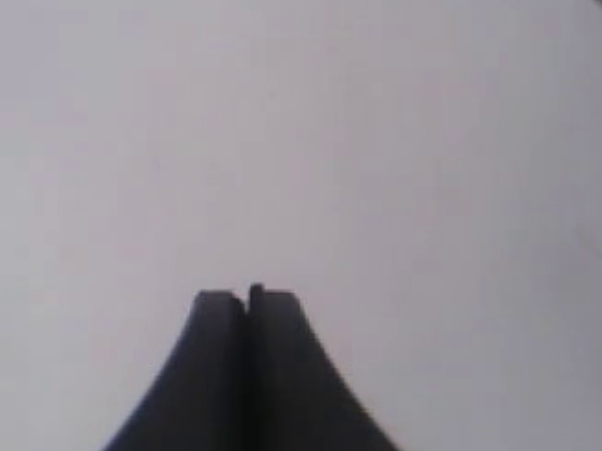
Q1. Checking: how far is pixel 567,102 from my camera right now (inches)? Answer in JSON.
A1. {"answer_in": 11.5}

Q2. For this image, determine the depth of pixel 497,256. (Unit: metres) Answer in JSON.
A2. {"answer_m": 0.292}

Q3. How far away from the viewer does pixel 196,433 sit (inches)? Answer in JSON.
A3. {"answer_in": 3.3}

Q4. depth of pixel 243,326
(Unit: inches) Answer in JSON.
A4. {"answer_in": 4.2}

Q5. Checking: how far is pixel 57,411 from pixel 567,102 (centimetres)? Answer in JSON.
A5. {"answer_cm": 19.0}

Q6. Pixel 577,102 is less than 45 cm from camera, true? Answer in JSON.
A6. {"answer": true}

